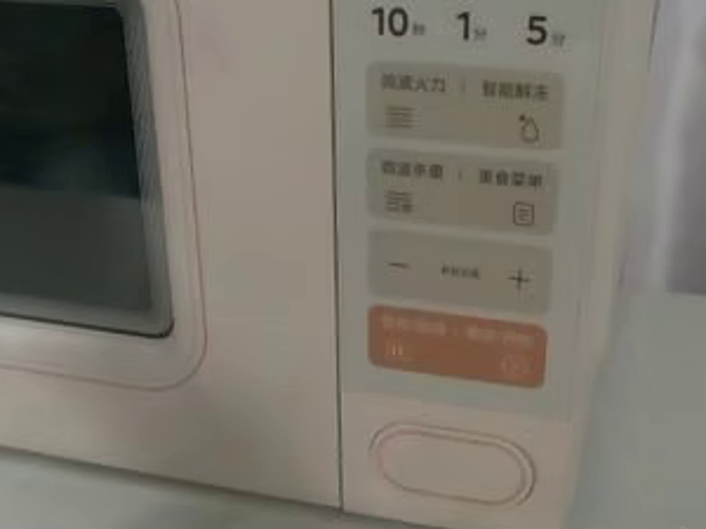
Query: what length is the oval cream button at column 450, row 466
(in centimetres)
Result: 5.7 centimetres.
